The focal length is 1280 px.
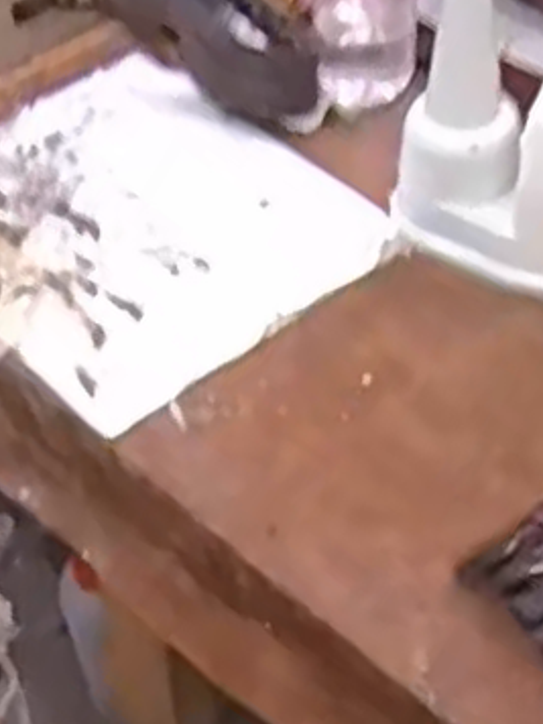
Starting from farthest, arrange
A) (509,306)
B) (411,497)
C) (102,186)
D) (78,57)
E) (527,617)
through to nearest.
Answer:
1. (78,57)
2. (102,186)
3. (509,306)
4. (411,497)
5. (527,617)

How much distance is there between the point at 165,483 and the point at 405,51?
361 mm

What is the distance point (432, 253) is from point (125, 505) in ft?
0.78

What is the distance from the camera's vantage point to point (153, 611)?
0.71 metres

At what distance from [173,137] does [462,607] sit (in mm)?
412

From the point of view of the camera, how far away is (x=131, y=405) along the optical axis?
0.70m

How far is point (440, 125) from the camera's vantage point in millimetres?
735

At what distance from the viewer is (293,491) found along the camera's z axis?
645mm

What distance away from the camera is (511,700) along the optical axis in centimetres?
55.2

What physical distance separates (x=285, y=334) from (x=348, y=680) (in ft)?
0.70

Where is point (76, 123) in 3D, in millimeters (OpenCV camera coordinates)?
(-133, -162, 887)

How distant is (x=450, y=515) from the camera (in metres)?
0.63

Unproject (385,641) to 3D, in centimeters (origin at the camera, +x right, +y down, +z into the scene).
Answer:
(5.3, 12.9, 58.2)

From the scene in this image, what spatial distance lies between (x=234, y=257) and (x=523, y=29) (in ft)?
1.08

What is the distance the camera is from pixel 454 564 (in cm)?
60.8

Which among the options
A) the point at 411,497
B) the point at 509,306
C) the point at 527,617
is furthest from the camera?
the point at 509,306

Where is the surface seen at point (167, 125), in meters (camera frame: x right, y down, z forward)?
(-0.069, -0.158, 0.874)

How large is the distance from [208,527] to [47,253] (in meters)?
0.24

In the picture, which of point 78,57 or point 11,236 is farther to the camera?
point 78,57

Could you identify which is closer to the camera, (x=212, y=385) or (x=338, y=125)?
(x=212, y=385)

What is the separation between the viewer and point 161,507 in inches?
26.05

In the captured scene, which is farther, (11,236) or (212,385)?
(11,236)

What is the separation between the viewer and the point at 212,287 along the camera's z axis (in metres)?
0.76
